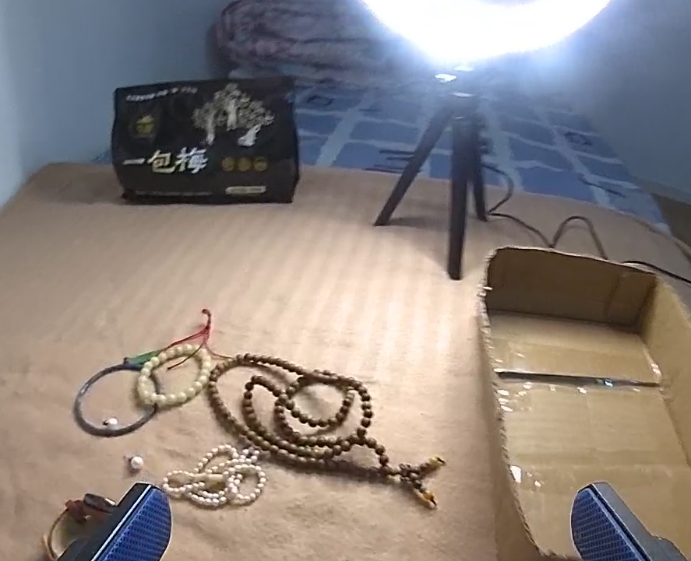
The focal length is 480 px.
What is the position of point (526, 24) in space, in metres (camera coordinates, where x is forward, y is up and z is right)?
(0.360, 0.232, 0.153)

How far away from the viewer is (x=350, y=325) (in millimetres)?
392

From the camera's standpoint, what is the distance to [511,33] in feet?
1.214

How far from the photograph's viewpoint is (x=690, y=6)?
116.1 cm

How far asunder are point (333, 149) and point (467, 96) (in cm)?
37.0

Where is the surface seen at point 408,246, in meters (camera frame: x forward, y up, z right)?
(0.502, 0.037, 0.066)

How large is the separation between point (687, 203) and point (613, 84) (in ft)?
1.931

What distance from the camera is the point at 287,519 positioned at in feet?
0.823

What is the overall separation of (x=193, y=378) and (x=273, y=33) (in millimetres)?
1041

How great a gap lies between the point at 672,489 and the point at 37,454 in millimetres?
447

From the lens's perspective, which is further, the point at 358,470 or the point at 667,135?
the point at 667,135

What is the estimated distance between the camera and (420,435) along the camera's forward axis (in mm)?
300

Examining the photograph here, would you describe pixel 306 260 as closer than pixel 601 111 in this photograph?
Yes

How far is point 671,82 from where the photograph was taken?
134.2 cm

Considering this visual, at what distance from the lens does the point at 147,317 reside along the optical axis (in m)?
0.402

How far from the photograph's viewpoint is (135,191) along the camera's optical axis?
0.576 m

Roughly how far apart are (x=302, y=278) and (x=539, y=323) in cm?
21.8

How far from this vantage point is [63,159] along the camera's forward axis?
29.02 inches

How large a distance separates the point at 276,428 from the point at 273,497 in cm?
5.3

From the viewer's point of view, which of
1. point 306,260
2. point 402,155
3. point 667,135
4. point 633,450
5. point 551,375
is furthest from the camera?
point 667,135

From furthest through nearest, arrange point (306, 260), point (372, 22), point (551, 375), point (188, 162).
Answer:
point (372, 22), point (188, 162), point (306, 260), point (551, 375)

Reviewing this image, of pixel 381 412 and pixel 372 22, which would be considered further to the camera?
pixel 372 22

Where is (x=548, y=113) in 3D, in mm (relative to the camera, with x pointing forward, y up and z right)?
(1121, 452, 515)
